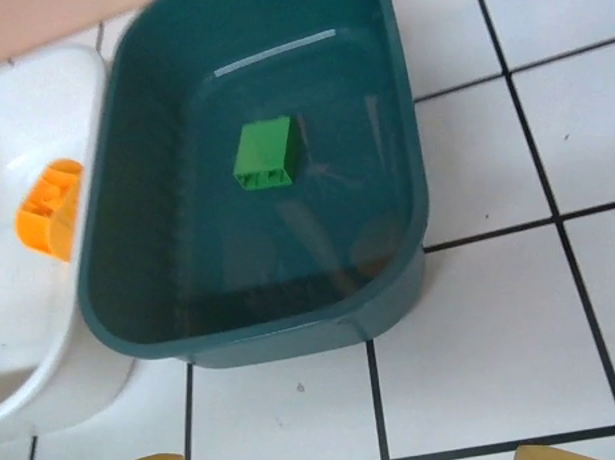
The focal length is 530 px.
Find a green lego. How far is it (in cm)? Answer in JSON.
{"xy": [266, 152], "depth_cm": 30.5}
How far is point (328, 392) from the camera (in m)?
0.25
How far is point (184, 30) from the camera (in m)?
0.34
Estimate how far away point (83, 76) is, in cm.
34.5
